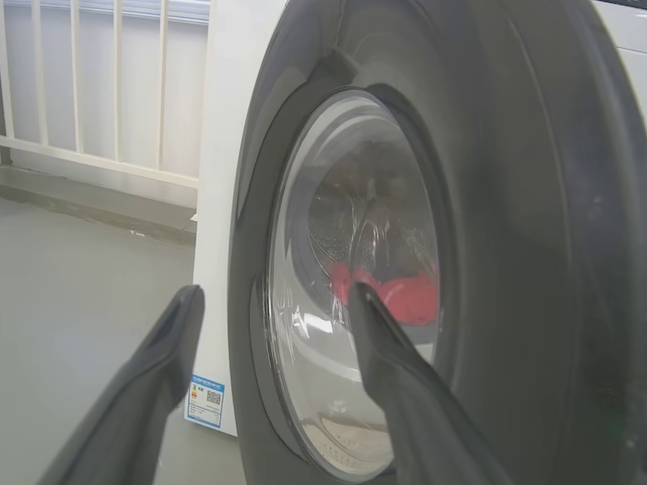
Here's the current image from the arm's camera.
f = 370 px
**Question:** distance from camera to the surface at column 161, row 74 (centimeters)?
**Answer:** Close to 131.1 cm.

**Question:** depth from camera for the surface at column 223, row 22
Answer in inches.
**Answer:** The surface at column 223, row 22 sits about 17.5 in away.

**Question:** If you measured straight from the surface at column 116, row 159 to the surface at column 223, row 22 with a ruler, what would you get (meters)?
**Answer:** My estimate is 1.285 m.

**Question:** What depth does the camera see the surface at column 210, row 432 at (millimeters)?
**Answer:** About 673 mm.

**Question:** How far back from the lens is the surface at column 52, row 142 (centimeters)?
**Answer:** I'd say 152.6 cm.

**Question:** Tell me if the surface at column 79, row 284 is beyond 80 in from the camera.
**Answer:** no

